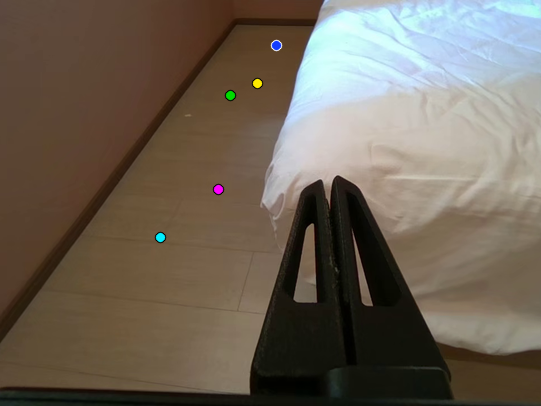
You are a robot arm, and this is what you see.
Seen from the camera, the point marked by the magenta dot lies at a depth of 1.3 m.
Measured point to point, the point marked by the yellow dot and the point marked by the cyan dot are 1.0 m apart.
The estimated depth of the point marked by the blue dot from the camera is 2.2 m.
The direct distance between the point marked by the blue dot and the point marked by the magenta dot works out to 1.3 m.
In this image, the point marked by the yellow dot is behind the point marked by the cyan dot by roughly 0.7 m.
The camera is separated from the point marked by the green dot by 1.8 m.
